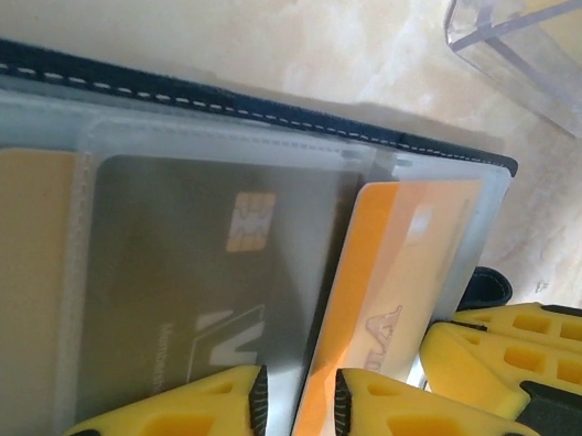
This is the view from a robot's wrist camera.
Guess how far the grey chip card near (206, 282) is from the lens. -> 7.7 centimetres
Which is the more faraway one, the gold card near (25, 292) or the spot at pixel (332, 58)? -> the spot at pixel (332, 58)
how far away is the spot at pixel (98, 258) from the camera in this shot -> 6.4 centimetres
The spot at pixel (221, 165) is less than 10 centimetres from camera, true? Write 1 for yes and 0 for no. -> 1
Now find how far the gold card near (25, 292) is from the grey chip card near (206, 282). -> 2.8 centimetres
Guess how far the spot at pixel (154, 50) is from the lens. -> 6.8 centimetres
